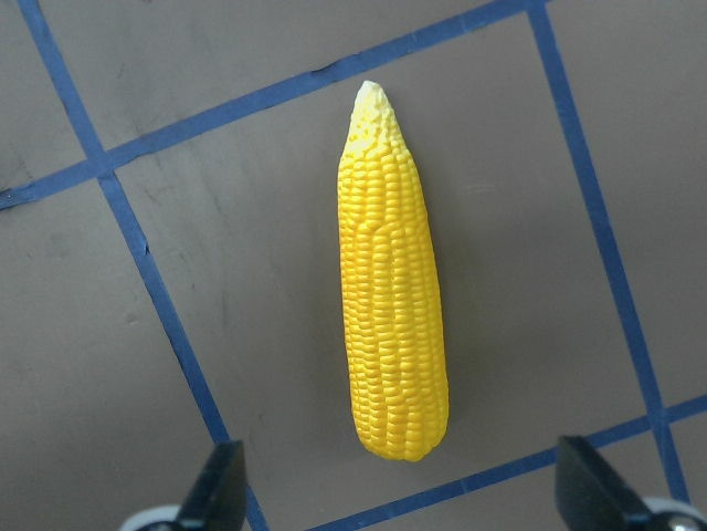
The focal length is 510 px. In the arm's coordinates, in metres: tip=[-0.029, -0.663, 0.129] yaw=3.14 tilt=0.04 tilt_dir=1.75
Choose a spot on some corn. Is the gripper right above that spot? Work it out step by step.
Corn: at (393, 337)
Where the gripper would land: (382, 368)
Error right in the picture ≈ 0.005 m
Error up in the picture ≈ 0.014 m
Picture right, in the arm's axes = (cos(yaw), sin(yaw)) = (cos(3.14), sin(3.14)) = (-1.000, 0.002)
Picture up, in the arm's axes = (-sin(yaw), cos(yaw)) = (-0.002, -1.000)
Move = error right · picture right + error up · picture up = 0.005 · (-1.000, 0.002) + 0.014 · (-0.002, -1.000) = (-0.005, -0.014) m
Target = tip + move = (-0.029, -0.663) + (-0.005, -0.014) = (-0.034, -0.677) m
Length of the move = √((-0.005)² + (-0.014)²) = 0.015 m
Lined up (within 0.02 m)? 0.015 < 0.02, so yes
